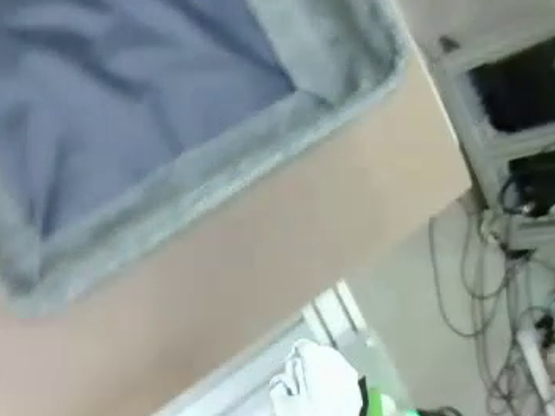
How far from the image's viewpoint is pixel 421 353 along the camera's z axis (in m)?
1.54

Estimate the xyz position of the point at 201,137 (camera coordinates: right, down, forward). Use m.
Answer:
(-0.050, -0.046, 0.371)

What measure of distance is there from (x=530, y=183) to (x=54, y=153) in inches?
59.04

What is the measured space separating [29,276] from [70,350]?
0.177ft

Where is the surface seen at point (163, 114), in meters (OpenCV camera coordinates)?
(-0.074, -0.061, 0.361)

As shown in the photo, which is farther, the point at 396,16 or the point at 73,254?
the point at 396,16

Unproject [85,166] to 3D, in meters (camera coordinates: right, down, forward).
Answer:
(-0.116, -0.027, 0.334)

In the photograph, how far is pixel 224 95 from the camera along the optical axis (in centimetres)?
38.3

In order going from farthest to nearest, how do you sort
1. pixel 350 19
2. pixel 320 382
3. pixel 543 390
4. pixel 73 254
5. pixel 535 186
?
pixel 543 390, pixel 535 186, pixel 350 19, pixel 73 254, pixel 320 382

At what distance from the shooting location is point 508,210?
1.55 metres

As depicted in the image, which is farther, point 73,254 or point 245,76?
point 245,76

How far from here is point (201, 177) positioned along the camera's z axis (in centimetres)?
36.0

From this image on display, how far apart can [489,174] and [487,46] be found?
38.4cm

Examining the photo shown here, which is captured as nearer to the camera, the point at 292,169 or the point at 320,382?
the point at 320,382

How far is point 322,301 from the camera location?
0.57 metres

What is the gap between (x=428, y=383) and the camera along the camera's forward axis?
154.5 cm

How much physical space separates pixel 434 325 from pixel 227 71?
1359 millimetres

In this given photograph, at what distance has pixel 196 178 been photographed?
0.36 metres

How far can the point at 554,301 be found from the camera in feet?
6.05

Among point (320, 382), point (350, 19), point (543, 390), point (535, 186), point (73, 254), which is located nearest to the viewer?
point (320, 382)

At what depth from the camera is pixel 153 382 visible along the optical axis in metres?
0.34

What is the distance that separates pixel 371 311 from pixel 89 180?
124.0 centimetres

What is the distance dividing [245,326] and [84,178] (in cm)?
14.4
